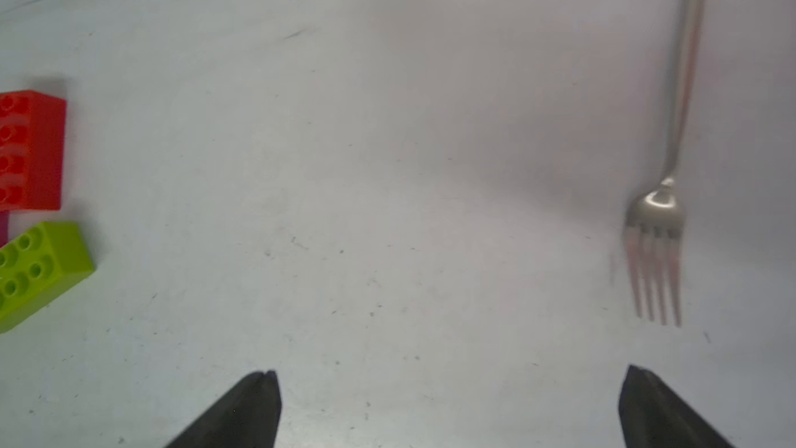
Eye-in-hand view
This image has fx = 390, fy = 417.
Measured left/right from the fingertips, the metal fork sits 10 cm right.
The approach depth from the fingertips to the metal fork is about 10 cm.
